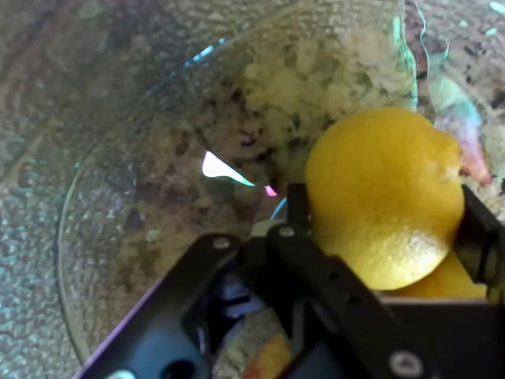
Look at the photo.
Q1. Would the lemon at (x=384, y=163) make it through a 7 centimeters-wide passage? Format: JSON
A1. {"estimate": true}

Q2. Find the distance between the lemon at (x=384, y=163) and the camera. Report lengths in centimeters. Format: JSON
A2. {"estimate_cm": 13.9}

